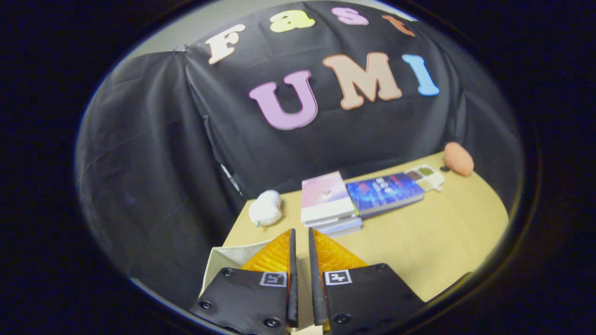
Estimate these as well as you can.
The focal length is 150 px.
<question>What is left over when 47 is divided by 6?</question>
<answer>The remainder is 5, since 6 times 7 is 42.</answer>
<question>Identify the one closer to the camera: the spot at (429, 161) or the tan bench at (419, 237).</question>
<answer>tan bench at (419, 237)</answer>
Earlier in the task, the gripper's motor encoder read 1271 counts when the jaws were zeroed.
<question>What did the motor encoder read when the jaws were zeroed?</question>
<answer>It read 1271 counts.</answer>
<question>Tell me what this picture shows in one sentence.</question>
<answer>A wide-angle view past a black and orange gripper shows a tabletop with books and a few small objects, in front of a black cloth with colourful letters on it.</answer>
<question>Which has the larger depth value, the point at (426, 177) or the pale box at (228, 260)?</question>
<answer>point at (426, 177)</answer>
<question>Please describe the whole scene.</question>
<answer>A gripper with dark jaws and orange parts points at a light wood-coloured table holding books, a round white object and a pinkish-orange object. Behind the table hangs a black cloth with large coloured letters spelling Fast UMI. The fisheye view is surrounded by a dark border.</answer>
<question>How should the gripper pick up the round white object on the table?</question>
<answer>Close the jaws slowly around its sides with light force, in case it is soft or likely to roll.</answer>
